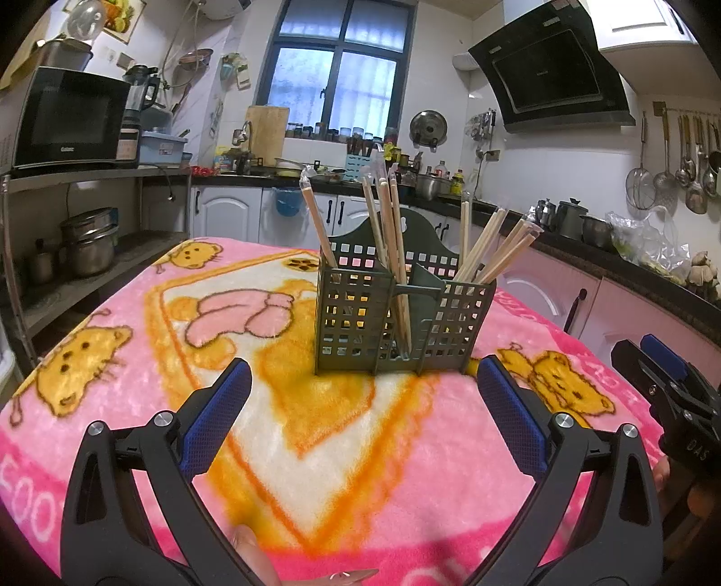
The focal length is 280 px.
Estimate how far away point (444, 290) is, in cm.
25.1
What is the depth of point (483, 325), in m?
0.42
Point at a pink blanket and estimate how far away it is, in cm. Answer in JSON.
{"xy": [396, 474], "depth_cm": 16.2}
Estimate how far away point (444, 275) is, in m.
0.33
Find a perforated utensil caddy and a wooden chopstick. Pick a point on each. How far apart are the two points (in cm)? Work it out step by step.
Perforated utensil caddy: at (356, 322), depth ≈ 25.1 cm
Wooden chopstick: at (306, 192), depth ≈ 18.6 cm
Offset across the image ≈ 10.5 cm
Depth offset = 25.1 - 18.6 = 6.5 cm
Straight-line distance = √(offset across the image² + depth offset²) = √(10.5² + 6.5²) = 12.3 cm
